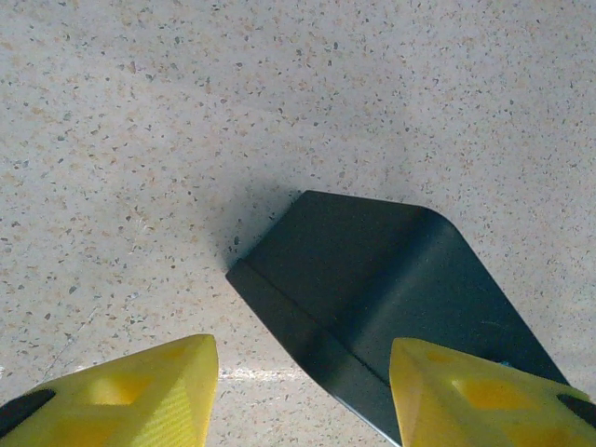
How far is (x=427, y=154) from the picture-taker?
27.7 cm

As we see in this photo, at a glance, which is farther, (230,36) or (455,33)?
(455,33)

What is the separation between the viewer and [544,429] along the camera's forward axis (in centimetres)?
5.6

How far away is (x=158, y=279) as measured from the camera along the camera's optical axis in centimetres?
21.6

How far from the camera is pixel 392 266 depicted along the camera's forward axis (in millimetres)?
131

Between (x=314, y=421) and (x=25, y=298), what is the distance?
212mm

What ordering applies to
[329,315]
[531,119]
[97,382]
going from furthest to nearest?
1. [531,119]
2. [329,315]
3. [97,382]

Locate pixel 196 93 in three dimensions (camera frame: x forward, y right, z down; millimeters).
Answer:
(207, -59, -74)

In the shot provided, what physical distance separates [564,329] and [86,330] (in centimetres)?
44.9

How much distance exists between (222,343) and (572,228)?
357 mm

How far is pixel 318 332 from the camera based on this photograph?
128 millimetres

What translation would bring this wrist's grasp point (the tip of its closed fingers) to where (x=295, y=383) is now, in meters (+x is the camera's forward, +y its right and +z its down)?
(0.172, -0.003, 0.083)

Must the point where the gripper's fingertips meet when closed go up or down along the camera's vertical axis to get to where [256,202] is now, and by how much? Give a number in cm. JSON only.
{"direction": "up", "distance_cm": 4.7}

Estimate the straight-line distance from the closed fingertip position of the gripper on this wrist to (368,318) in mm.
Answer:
40

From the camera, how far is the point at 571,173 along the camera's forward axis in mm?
347

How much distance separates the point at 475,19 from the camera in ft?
0.90

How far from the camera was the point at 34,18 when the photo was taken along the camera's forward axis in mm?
174

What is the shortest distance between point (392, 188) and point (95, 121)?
0.20 meters

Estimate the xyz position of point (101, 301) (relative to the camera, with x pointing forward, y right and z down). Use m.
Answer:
(0.206, -0.112, 0.045)

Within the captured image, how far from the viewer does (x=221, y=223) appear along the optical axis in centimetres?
22.5

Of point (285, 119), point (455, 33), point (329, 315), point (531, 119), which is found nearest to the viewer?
point (329, 315)

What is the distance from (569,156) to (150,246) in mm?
377

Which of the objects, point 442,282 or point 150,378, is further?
point 442,282

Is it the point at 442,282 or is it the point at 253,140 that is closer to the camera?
the point at 442,282

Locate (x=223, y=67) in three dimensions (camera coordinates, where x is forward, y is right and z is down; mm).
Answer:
(211, -43, -91)

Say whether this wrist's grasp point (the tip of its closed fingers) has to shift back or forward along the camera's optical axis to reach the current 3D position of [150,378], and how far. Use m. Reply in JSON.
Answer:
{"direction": "back", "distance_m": 0.024}

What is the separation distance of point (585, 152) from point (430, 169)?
0.632 feet
